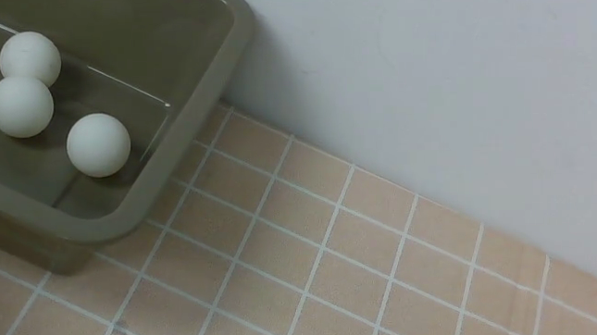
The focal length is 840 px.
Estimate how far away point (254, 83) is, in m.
0.599
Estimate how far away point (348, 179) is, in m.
0.590
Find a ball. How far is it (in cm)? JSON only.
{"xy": [98, 138], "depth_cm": 52.1}
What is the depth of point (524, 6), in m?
0.478
